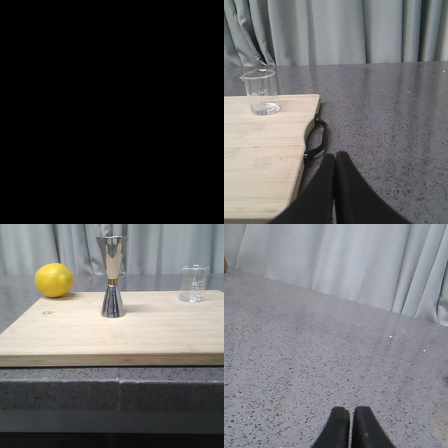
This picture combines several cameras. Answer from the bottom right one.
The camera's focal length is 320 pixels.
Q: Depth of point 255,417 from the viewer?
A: Roughly 27.4 cm.
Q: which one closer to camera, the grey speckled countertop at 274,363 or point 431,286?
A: The grey speckled countertop at 274,363.
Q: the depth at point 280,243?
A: Roughly 74.1 cm.
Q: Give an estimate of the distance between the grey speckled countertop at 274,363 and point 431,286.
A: Roughly 48.7 cm.
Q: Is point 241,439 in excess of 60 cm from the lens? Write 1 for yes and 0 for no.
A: 0
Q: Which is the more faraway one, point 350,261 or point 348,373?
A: Point 350,261.
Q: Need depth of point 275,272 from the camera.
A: Roughly 76.7 cm.
